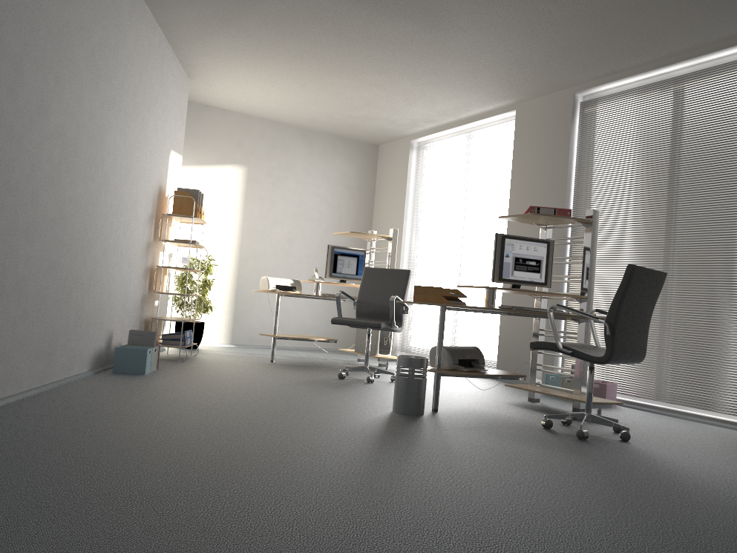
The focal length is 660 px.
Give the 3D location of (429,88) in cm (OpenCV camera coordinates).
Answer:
(64, -197, 689)

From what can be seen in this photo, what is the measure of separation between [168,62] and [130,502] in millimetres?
5160

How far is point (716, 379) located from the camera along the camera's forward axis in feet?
16.6

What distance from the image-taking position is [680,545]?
211 cm

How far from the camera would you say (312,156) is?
8.99 m

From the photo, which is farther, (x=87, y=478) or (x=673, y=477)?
(x=673, y=477)

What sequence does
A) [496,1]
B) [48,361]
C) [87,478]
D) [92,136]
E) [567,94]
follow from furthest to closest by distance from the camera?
[567,94], [496,1], [92,136], [48,361], [87,478]

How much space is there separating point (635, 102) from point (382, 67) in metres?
2.37

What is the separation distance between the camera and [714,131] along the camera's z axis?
525 centimetres

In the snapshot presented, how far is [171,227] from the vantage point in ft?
22.1

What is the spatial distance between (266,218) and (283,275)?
0.78m

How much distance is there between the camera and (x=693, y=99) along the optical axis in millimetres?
5439

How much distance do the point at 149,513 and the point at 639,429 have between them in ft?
11.5

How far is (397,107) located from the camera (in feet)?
25.0

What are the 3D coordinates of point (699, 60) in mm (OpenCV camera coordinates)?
(2741, -1789, 5430)

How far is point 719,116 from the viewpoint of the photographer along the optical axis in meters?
5.22

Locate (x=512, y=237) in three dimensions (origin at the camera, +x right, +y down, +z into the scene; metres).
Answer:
(1.10, -0.30, 5.02)

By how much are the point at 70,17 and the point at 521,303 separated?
479 centimetres

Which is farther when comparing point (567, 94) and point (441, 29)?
point (567, 94)

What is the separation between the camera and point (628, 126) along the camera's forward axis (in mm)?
5958

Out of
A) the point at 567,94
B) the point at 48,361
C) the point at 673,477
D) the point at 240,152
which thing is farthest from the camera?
the point at 240,152

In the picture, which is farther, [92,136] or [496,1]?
[496,1]

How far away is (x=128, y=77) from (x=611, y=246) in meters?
4.37
